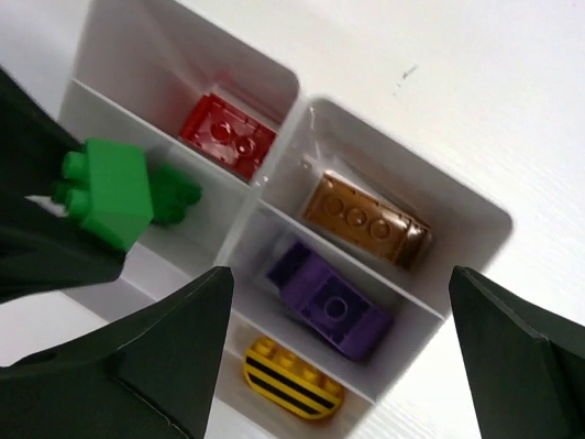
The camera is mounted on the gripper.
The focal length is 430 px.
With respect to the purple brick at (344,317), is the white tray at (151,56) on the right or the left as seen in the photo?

left

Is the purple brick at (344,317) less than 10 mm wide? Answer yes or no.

No

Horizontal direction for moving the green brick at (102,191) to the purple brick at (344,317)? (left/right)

right

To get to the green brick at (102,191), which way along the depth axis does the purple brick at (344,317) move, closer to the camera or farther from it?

closer

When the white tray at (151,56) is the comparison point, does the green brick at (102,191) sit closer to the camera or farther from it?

closer

